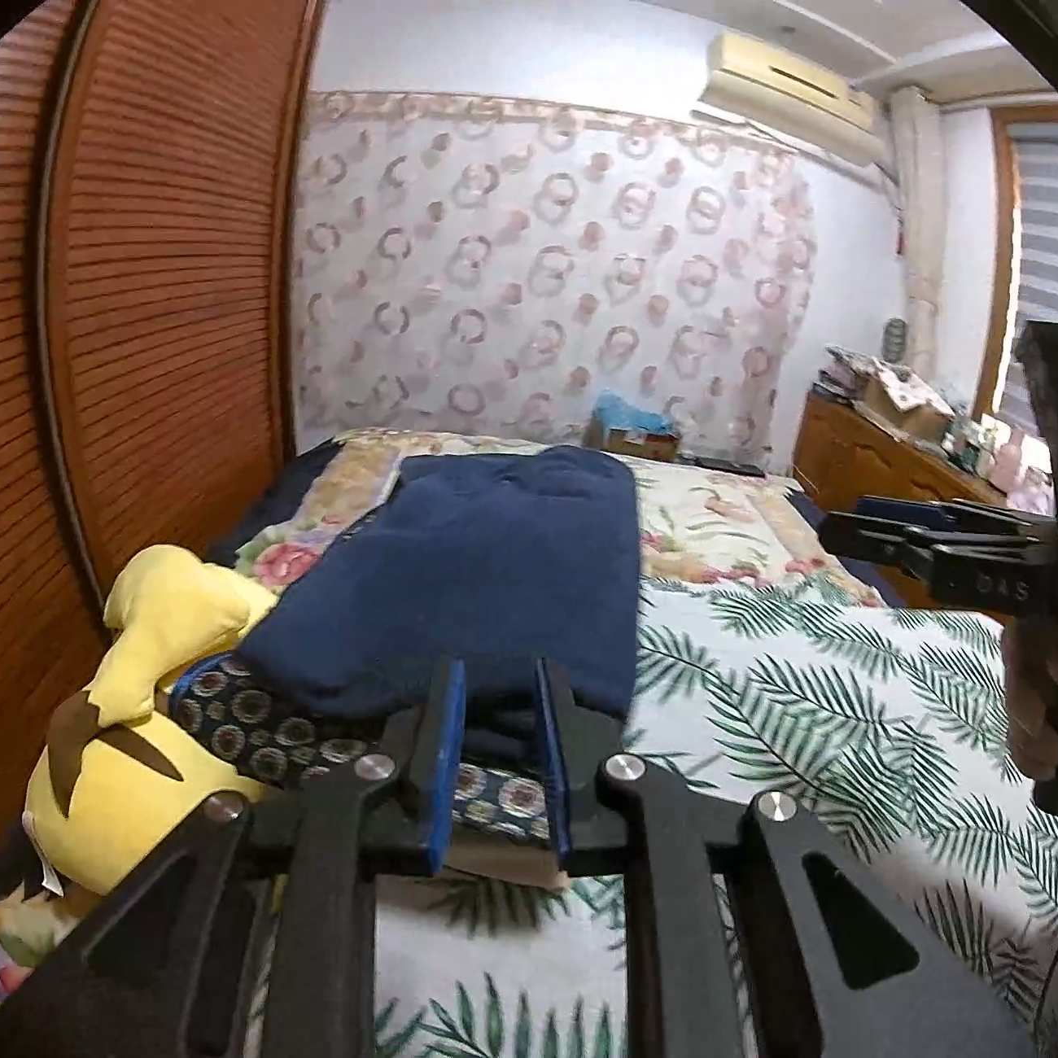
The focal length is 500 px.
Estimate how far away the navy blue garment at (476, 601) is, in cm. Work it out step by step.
Real span ≈ 16.0 cm
Edges: (283, 595), (637, 607)
Apparent span = √((637 − 283)² + (607 − 595)²) = 354 px
Depth = focal length × real span / apparent span = 500 × 16.0 / 354 = 22.6 cm
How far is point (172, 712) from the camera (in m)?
0.168
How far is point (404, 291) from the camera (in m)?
1.815
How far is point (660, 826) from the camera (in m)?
0.061
